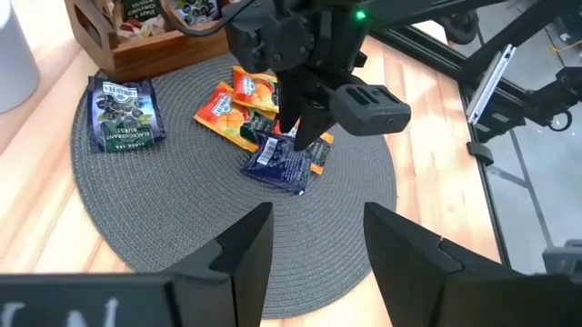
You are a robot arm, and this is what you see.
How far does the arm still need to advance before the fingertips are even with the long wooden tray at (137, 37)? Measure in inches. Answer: About 7.8 in, forward only.
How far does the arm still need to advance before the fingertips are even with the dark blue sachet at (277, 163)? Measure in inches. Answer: About 8.1 in, forward only.
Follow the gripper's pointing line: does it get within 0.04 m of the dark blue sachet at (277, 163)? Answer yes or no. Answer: no
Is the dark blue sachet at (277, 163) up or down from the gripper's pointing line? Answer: Move down.
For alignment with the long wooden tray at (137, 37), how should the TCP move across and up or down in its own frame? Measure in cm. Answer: The gripper should go 15.5 cm left and 7.5 cm up.
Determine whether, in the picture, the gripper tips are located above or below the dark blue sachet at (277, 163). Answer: The gripper tips appear below the dark blue sachet at (277, 163) in the picture.
